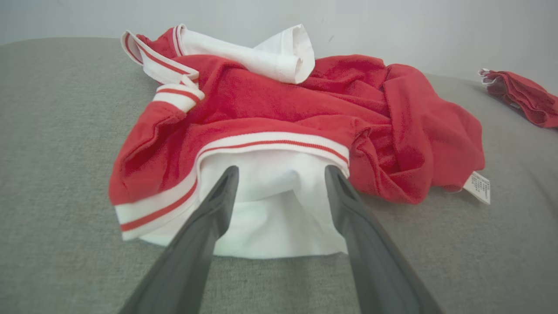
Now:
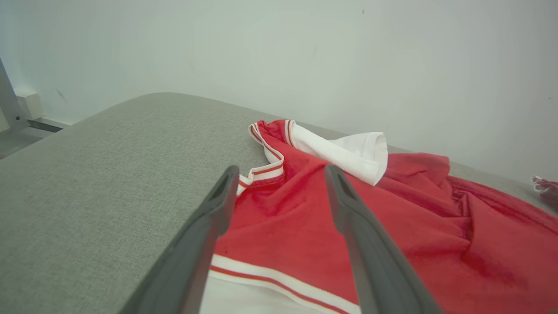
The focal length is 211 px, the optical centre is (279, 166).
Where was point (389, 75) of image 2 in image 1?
out of view
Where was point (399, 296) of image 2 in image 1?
on the gripper
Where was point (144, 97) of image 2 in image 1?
out of view
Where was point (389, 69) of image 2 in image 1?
out of view
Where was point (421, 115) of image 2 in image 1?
[362, 19]
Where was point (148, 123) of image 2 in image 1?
out of view
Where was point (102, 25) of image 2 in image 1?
out of view
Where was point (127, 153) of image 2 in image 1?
out of view
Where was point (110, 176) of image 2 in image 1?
out of view
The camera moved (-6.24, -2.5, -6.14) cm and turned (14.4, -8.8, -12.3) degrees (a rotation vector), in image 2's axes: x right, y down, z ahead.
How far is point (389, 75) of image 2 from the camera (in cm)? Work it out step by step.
In image 1: out of view, so can't triangulate
Estimated depth ≈ 54.5 cm
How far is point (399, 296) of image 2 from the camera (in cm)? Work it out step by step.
In image 1: it moves with the camera, so can't triangulate
Estimated depth ≈ 5.3 cm
